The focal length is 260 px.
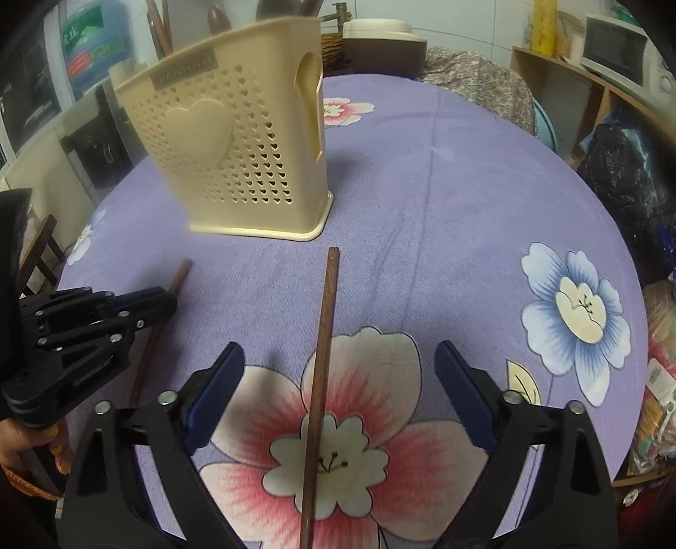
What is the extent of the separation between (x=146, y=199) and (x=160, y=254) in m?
0.134

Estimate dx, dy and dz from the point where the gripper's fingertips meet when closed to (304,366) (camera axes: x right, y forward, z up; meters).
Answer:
(-0.020, 0.011, -0.017)

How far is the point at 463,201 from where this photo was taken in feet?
0.699

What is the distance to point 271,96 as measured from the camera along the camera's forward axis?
105mm

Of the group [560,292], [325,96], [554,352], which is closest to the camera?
[554,352]

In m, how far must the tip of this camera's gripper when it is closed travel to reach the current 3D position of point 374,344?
0.026

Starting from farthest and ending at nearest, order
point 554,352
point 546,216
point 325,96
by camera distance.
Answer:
point 325,96
point 546,216
point 554,352

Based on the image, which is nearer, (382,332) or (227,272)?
(382,332)

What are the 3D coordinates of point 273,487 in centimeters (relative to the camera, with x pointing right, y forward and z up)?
(-3.5, 9.9, -11.4)

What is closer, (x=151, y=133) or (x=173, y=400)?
(x=173, y=400)

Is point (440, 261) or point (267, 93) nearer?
point (267, 93)

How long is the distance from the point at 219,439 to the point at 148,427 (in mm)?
83

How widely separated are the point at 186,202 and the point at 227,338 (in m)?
0.123

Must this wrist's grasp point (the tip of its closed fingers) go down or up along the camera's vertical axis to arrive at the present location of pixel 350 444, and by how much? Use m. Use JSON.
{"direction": "down", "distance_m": 0.053}

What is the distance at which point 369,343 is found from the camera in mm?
146

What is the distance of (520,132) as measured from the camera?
31.6 cm

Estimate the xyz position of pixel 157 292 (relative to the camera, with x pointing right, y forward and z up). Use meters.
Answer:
(-0.127, 0.150, -0.014)

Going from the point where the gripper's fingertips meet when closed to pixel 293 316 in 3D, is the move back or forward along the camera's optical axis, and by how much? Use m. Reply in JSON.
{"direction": "forward", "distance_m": 0.031}

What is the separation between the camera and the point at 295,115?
0.392 feet

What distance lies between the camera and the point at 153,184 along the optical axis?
0.939 ft

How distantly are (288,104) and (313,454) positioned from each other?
18.1 cm

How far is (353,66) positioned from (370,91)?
29.4 cm

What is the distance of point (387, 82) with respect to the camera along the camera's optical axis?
0.416 metres

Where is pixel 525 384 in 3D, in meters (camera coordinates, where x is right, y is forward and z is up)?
(0.115, 0.118, -0.069)

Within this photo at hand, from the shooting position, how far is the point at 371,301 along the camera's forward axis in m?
0.162

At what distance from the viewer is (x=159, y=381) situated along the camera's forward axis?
0.441 ft

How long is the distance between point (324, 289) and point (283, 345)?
0.044 metres
